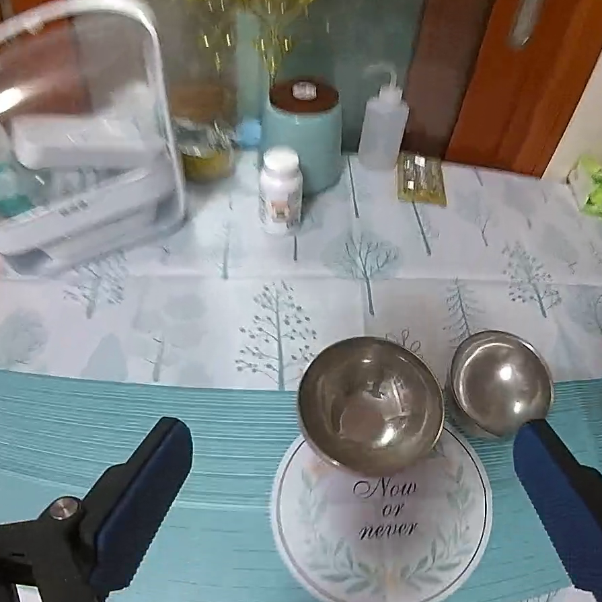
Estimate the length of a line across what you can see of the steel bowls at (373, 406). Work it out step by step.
Physical span ≈ 12.0 cm
Opposite edges: (307, 370), (436, 442)
Apparent span = √((436 − 307)² + (442 − 370)²) = 148 px
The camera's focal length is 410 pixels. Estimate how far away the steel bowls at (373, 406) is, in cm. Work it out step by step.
Distance = focal length × physical span ÷ apparent span = 410 × 12.0 ÷ 148 = 33.2 cm
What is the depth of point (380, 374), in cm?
35.1
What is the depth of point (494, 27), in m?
0.460
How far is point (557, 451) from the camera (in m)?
0.092
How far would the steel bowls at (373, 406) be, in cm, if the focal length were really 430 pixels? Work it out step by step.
Distance = focal length × physical span ÷ apparent span = 430 × 12.0 ÷ 148 = 34.9 cm
